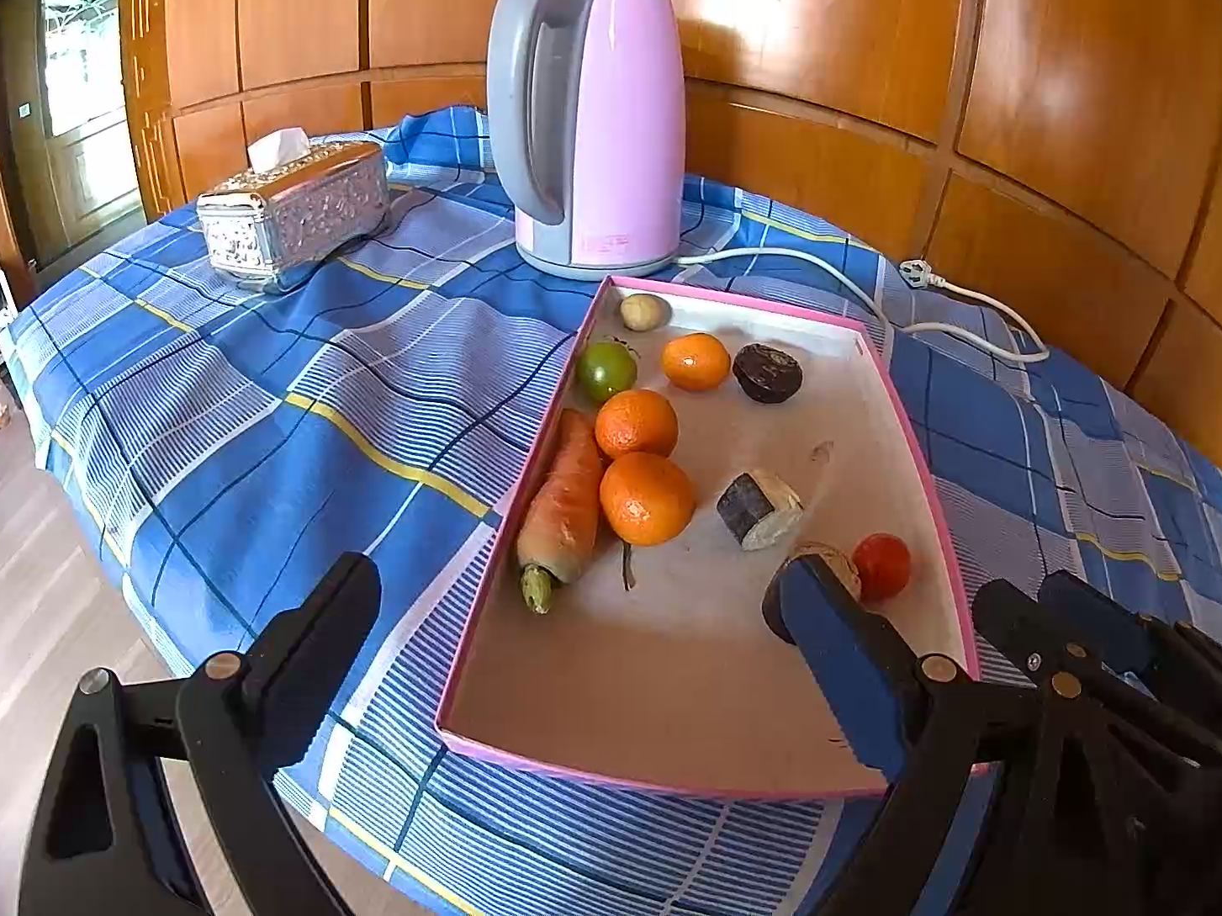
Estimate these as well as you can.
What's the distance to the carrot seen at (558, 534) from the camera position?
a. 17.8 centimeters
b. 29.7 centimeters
a
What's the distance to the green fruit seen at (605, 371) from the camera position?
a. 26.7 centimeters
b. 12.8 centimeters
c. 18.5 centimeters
a
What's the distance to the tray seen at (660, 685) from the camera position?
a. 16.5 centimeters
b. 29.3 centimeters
a
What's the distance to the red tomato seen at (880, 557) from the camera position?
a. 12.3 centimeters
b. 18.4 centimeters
b
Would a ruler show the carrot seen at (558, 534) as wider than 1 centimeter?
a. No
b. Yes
b
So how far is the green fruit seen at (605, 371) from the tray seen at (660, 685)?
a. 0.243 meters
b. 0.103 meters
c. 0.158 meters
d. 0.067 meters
c
